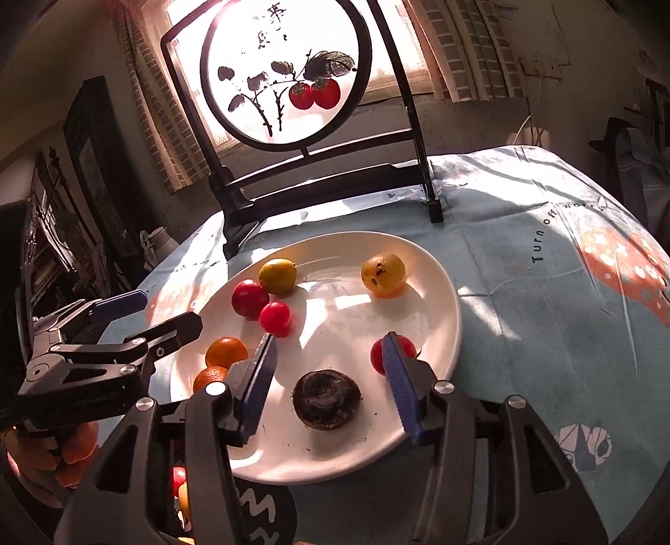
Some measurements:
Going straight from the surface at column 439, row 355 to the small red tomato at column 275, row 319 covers 14.1 cm.
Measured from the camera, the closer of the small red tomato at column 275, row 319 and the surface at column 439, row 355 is the surface at column 439, row 355.
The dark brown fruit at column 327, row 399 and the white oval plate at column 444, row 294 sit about 11.2 cm from each other.
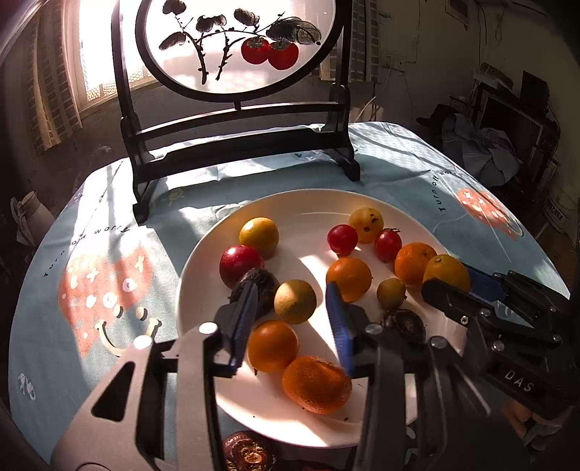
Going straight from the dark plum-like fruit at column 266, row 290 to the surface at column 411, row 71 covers 131.6 cm.
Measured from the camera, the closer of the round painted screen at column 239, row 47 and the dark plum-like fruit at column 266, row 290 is the dark plum-like fruit.
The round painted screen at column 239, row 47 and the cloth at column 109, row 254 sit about 33.0 cm from each other.
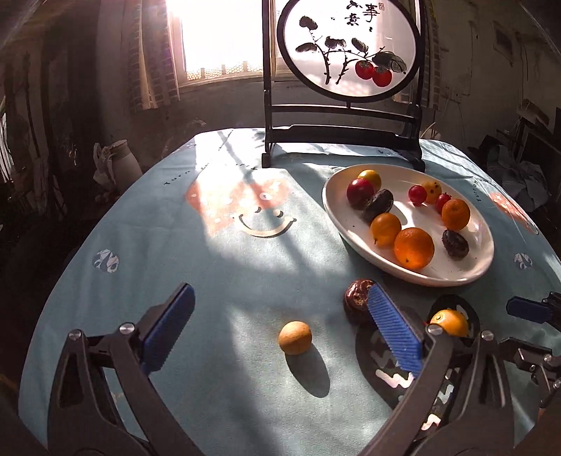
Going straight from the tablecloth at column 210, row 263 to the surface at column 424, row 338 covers 20.2 cm.
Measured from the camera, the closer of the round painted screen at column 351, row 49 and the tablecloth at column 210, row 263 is the tablecloth.
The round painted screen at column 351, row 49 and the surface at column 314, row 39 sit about 7.8 cm from each other.
